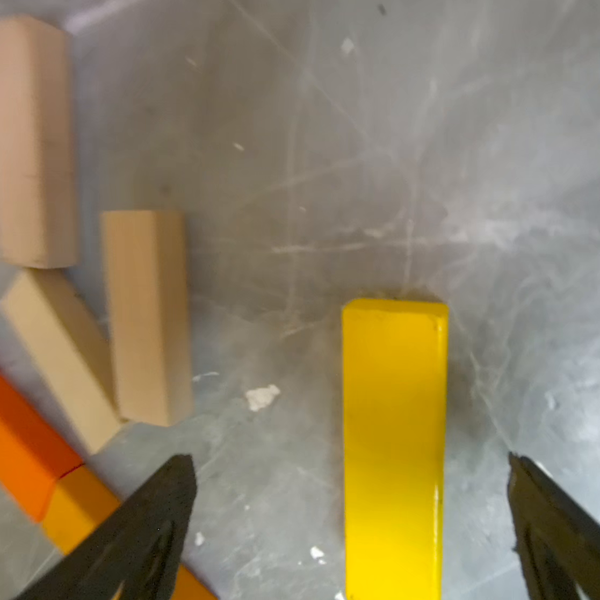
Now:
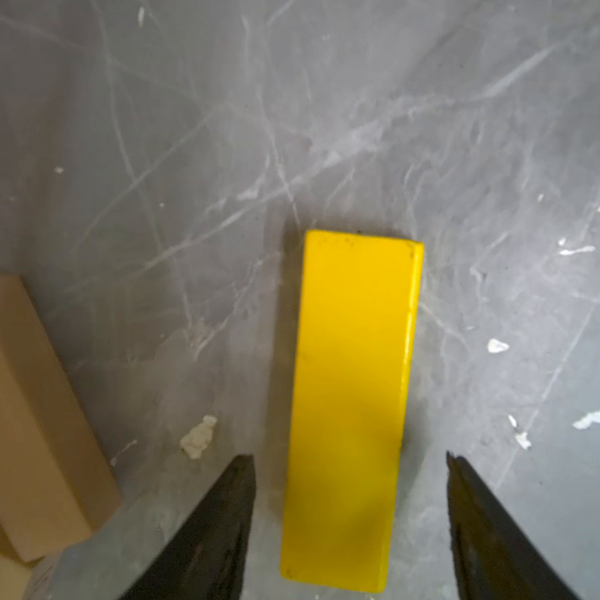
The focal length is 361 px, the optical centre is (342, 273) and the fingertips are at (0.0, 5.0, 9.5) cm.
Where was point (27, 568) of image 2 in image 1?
[120, 421]
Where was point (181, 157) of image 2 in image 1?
[333, 178]
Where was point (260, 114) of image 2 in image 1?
[413, 171]
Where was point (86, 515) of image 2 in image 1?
[168, 408]
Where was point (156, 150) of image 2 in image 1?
[315, 163]
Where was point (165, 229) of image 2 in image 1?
[298, 228]
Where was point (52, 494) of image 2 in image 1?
[152, 383]
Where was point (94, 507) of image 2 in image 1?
[175, 405]
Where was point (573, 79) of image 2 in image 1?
out of view
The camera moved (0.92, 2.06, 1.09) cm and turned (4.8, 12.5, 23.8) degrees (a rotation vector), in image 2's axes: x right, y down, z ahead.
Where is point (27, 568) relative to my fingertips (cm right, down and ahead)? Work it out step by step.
Same point in image 1: (120, 421)
Lens distortion: small
Corrected for the turn = (120, 421) rotated by (-4.8, -12.5, -23.8) degrees = (89, 599)
Shift in x = 89 - 27 = 62 px
Pixels from centre = 89 - 342 = -253 px
Depth = (focal length · move right - pixels from centre · move ahead) / shift = (361 · 0.92 - (-253) · 1.09) / 62 = (332.12 - (-275.77)) / 62 = 607.89 / 62 = 9.8 cm
Right of the camera ≈ -8.6 cm
Down from the camera ≈ 7.5 cm
From the fingertips = (right, down, depth) - fingertips = (-8.6, 7.5, 9.8) - (0.0, 5.0, 9.5) = (-8.6, 2.5, 0.3) cm
Between the fingers? no
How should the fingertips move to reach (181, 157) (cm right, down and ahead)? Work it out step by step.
Same point in image 1: (333, 178)
Lens distortion: small
Corrected for the turn = (333, 178) rotated by (-4.8, -12.5, -23.8) degrees = (223, 234)
Shift in y = 234 - 157 = 77 px
Pixels from centre = 234 - 273 = -39 px
Depth = (focal length · move down - pixels from centre · move ahead) / shift = (361 · 2.06 - (-39) · 1.09) / 77 = (743.66 - (-42.51)) / 77 = 786.17 / 77 = 10.2 cm
Right of the camera ≈ -4.5 cm
Down from the camera ≈ -3.1 cm
From the fingertips = (right, down, depth) - fingertips = (-4.5, -3.1, 10.2) - (0.0, 5.0, 9.5) = (-4.5, -8.1, 0.7) cm
Between the fingers? no
